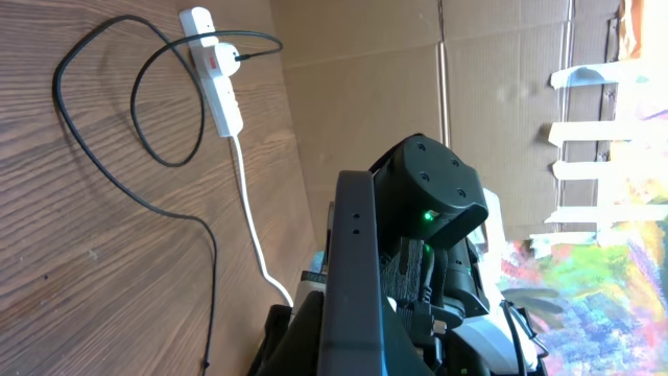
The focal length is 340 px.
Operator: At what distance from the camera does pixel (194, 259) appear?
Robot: 495 millimetres.
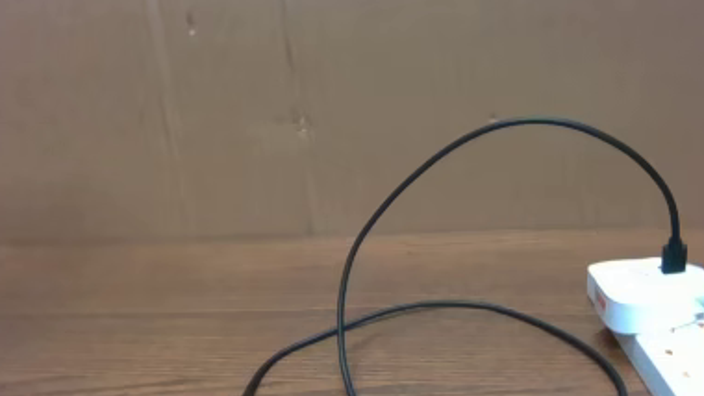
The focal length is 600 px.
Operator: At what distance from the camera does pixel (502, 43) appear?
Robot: 565 millimetres.
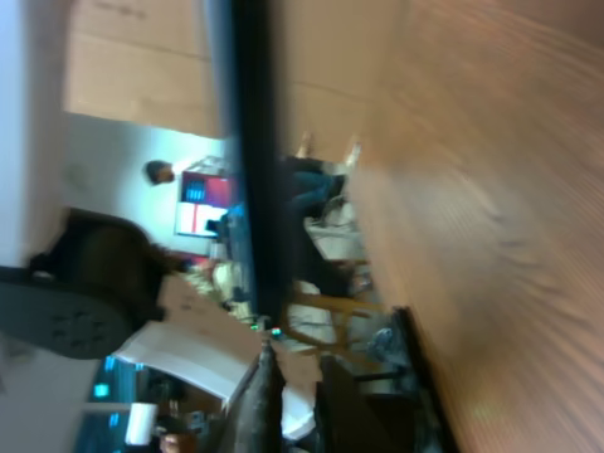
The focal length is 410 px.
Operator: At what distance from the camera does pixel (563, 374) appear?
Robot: 308 millimetres.
